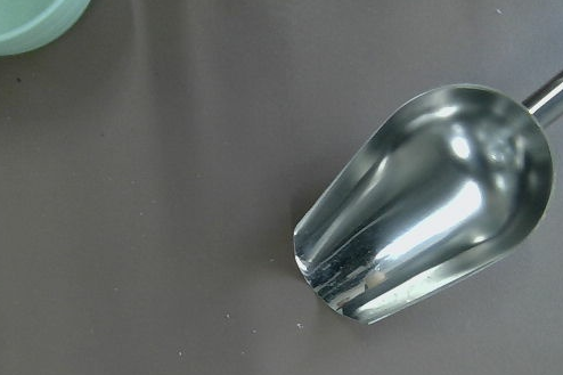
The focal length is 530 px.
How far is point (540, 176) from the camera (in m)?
0.274
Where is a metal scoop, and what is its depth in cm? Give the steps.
Pixel: (425, 200)
Endpoints: (444, 87), (521, 241)
Size in pixels = √((521 - 444)² + (241 - 87)²) = 172 px
Real size ≈ 9.0 cm
Distance from the camera = focal length · real size / size in pixels = 530 · 9.0 / 172 = 27.7 cm
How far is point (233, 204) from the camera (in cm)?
32.5
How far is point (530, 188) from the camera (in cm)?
27.7
